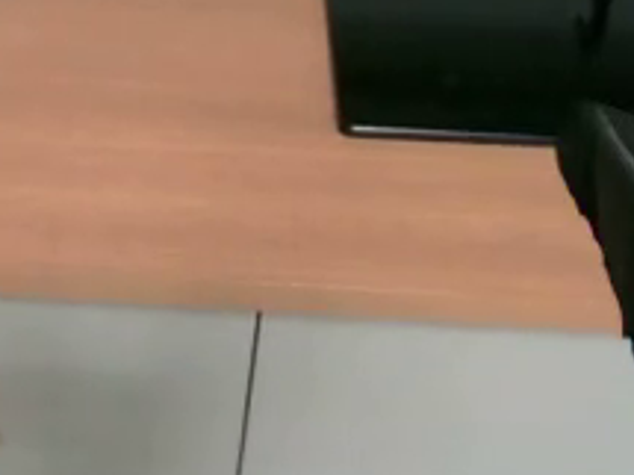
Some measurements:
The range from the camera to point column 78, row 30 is 506 mm.
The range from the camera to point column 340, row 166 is 470 mm.
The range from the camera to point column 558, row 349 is 437 mm.
